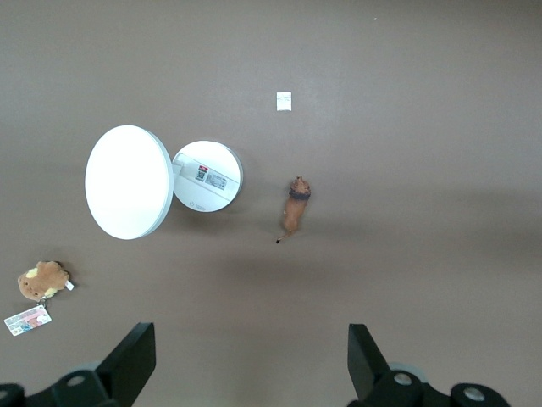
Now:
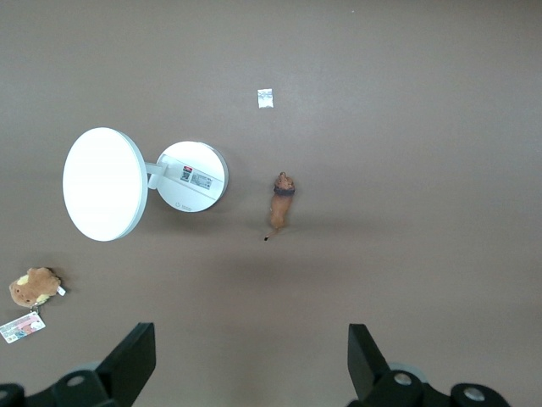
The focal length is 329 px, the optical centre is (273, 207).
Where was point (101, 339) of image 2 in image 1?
[107, 335]
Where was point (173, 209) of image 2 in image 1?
[186, 208]
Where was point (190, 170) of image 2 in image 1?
[205, 169]
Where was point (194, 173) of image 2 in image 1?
[209, 173]
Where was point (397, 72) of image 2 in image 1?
[417, 81]
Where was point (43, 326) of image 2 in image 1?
[49, 319]
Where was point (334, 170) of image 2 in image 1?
[349, 175]
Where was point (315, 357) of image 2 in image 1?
[321, 361]
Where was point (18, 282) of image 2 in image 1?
[27, 275]
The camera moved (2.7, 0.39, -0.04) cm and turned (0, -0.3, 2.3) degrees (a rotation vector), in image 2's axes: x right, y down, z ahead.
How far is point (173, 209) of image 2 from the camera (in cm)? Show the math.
Same point in image 1: (186, 208)
Lens distortion: small
Without the rotation = (186, 208) rotated by (0, 0.3, -2.3) degrees = (188, 211)
Shift in x = 188 - 173 = 15 px
Pixels from centre = 188 - 273 = -85 px
Depth = (focal length · move right - pixels from centre · move ahead) / shift = (329 · 2.7 - (-85) · (-0.04)) / 15 = (888.3 - 3.4) / 15 = 884.9 / 15 = 59.0 cm
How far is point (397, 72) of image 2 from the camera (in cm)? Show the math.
Same point in image 1: (417, 81)
Lens distortion: small
Without the rotation = (417, 81) rotated by (0, 0.3, -2.3) degrees = (414, 75)
Shift in x = 414 - 397 = 17 px
Pixels from centre = 414 - 273 = 141 px
Depth = (focal length · move right - pixels from centre · move ahead) / shift = (329 · 2.7 - 141 · (-0.04)) / 17 = (888.3 - (-5.64)) / 17 = 893.94 / 17 = 52.6 cm
